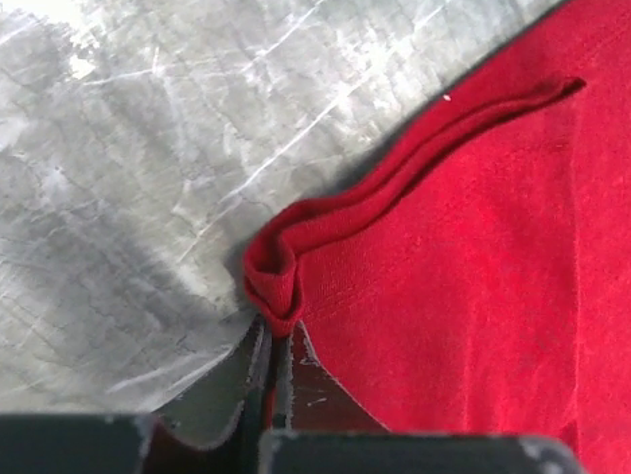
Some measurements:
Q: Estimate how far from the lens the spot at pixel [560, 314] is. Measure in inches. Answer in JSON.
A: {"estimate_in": 8.5}
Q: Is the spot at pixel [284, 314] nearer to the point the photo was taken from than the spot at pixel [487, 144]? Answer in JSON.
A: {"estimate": true}
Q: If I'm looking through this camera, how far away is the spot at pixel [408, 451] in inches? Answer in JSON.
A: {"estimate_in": 1.3}
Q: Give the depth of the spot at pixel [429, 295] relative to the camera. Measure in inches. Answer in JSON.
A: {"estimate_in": 7.0}
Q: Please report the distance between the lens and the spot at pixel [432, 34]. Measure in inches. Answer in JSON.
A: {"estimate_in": 6.2}
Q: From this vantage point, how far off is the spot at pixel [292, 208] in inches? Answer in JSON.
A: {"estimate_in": 5.8}
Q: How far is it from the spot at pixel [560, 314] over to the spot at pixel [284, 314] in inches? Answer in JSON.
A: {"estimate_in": 5.0}
